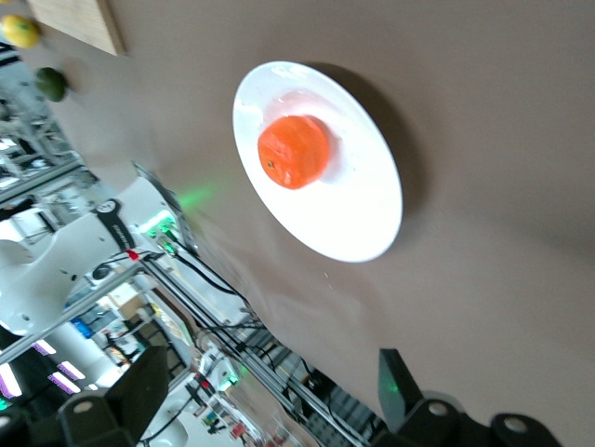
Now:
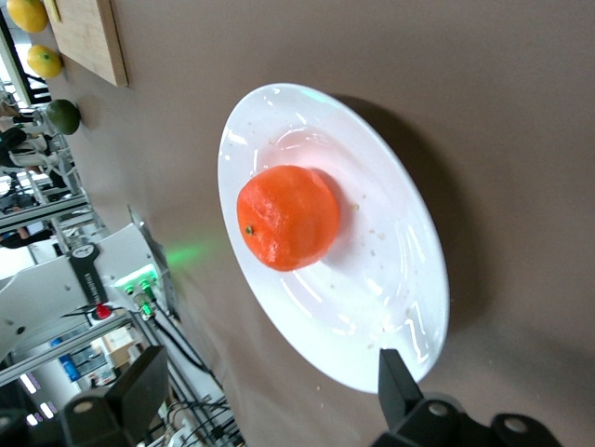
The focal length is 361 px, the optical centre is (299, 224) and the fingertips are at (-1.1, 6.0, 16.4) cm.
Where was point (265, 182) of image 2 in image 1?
[277, 129]
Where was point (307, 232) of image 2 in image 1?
[309, 160]
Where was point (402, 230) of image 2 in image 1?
[371, 151]
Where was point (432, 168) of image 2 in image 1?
[386, 109]
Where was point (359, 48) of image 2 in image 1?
[331, 31]
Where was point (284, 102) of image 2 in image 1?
[283, 73]
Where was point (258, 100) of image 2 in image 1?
[263, 72]
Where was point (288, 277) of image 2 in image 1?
[299, 193]
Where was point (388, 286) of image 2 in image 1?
[365, 189]
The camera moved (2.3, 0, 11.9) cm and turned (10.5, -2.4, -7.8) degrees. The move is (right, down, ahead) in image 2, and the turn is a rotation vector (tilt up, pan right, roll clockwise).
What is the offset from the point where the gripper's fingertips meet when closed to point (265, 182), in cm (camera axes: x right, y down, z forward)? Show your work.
Match in image 1: (277, 129)
Lens distortion: small
Corrected for the turn = (277, 129) rotated by (-10.5, 2.4, 7.8) degrees = (301, 196)
Parallax in x = 301 - 265 = 36 px
Pixels from centre = 301 - 299 = 2 px
Depth = (focal length · move right - pixels from centre · move ahead) / parallax = (361 · 2.3 - 2 · 11.9) / 36 = (830.3 - 23.8) / 36 = 806.5 / 36 = 22.4 cm
Right of the camera = (x - centre x) · depth / focal length = (265 - 299) · 22.4 / 361 = -2.1 cm
Down from the camera = (y - centre y) · depth / focal length = (182 - 224) · 22.4 / 361 = -2.6 cm
Offset = (right, down, depth) - fingertips = (-2.1, -2.6, 22.4) - (-1.1, 6.0, 16.4) = (-1.0, -8.6, 6.0) cm
Would the fingertips close on that exact spot? no
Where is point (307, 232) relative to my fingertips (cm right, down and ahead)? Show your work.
Match in image 1: (309, 160)
Lens distortion: small
Corrected for the turn = (309, 160) rotated by (-10.5, 2.4, 7.8) degrees = (328, 229)
Parallax in x = 328 - 307 = 21 px
Pixels from centre = 328 - 299 = 29 px
Depth = (focal length · move right - pixels from centre · move ahead) / parallax = (361 · 2.3 - 29 · 11.9) / 21 = (830.3 - 345.1) / 21 = 485.2 / 21 = 23.1 cm
Right of the camera = (x - centre x) · depth / focal length = (307 - 299) · 23.1 / 361 = 0.5 cm
Down from the camera = (y - centre y) · depth / focal length = (232 - 224) · 23.1 / 361 = 0.5 cm
Offset = (right, down, depth) - fingertips = (0.5, 0.5, 23.1) - (-1.1, 6.0, 16.4) = (1.6, -5.5, 6.7) cm
Would the fingertips close on that exact spot? no
